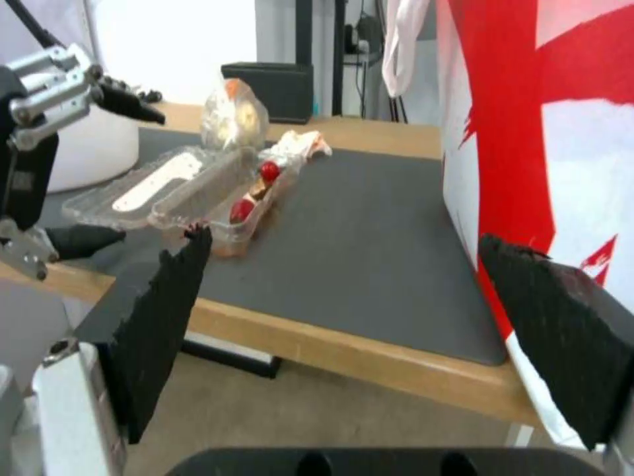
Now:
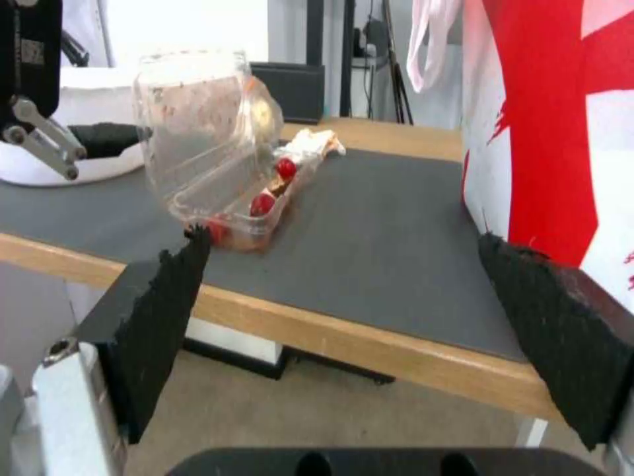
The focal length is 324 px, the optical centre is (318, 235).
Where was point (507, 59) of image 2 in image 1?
[473, 65]
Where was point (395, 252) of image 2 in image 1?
[374, 255]
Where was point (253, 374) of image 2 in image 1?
[247, 374]
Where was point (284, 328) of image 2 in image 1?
[258, 335]
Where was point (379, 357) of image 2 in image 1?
[352, 363]
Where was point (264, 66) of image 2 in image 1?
[252, 67]
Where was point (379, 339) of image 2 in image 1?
[352, 345]
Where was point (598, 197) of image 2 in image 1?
[555, 205]
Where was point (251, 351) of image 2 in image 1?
[245, 351]
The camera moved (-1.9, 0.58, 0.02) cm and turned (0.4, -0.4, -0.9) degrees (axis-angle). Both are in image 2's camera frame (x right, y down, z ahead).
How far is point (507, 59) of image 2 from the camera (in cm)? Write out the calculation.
Match in image 1: (473, 65)
Lens distortion: small, but non-square pixels can throw off triangulation
Depth by eye ≈ 20.1 cm
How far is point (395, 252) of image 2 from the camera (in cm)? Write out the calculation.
Match in image 1: (374, 255)
Lens distortion: small
Without the rotation = (374, 255) rotated by (-0.4, 0.4, 0.9) degrees = (376, 258)
Disparity in x = 376 - 395 = -19 px
Pixels from centre = 376 - 318 = 58 px
Depth = (focal length * move right - pixels from centre * move ahead) / disparity = (324 * (-1.9) - 58 * 0.02) / (-19) = (-615.6 - 1.16) / (-19) = -616.76 / (-19) = 32.5 cm
